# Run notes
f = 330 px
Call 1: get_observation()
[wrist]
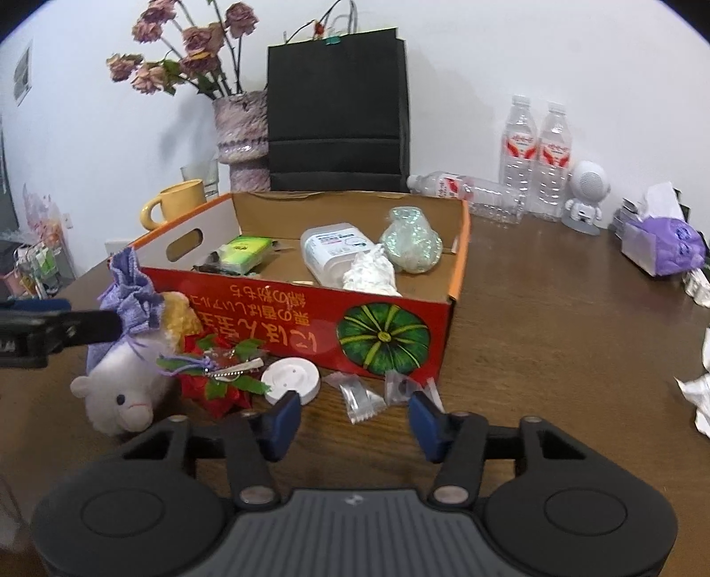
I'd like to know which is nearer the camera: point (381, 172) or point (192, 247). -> Point (192, 247) is in front.
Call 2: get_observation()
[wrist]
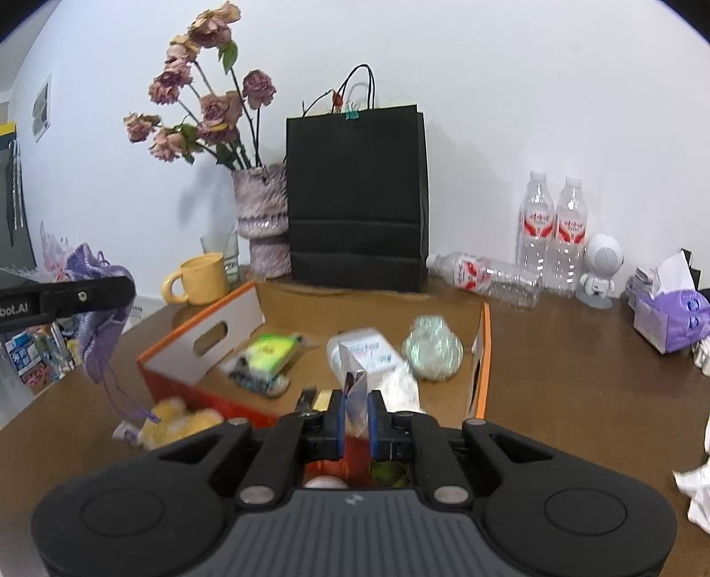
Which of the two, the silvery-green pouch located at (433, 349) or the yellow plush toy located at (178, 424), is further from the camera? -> The farther one is the silvery-green pouch.
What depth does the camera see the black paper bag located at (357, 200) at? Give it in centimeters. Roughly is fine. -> The depth is 55 cm.
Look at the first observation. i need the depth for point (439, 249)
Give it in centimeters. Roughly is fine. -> Looks like 33 cm.
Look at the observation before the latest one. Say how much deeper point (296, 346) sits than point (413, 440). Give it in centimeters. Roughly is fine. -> Point (296, 346) is farther by 5 cm.
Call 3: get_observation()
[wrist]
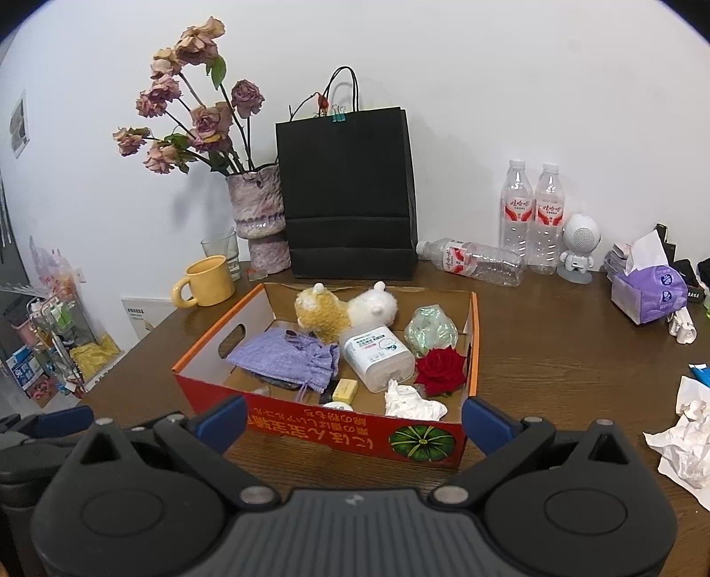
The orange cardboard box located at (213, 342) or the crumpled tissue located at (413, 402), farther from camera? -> The orange cardboard box is the more distant one.
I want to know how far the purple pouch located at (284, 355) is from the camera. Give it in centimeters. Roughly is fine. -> Close to 39 cm.
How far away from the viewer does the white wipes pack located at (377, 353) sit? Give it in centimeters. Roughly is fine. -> I'd estimate 38 cm.
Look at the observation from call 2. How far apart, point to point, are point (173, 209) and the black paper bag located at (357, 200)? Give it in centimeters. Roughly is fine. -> The distance is about 66 cm.
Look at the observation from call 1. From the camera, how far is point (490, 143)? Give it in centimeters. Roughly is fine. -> Roughly 53 cm from the viewpoint.
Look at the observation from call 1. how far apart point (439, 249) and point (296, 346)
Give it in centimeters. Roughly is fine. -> That's roughly 19 cm.
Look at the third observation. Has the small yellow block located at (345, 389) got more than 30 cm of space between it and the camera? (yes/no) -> Yes
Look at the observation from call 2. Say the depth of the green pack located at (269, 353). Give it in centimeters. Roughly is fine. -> 37 cm or so.
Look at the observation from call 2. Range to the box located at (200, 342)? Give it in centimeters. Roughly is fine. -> The box located at (200, 342) sits about 38 cm away.
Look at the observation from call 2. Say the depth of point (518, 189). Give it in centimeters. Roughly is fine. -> Roughly 54 cm.
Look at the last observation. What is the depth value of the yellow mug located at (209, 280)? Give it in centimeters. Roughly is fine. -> 62 cm.
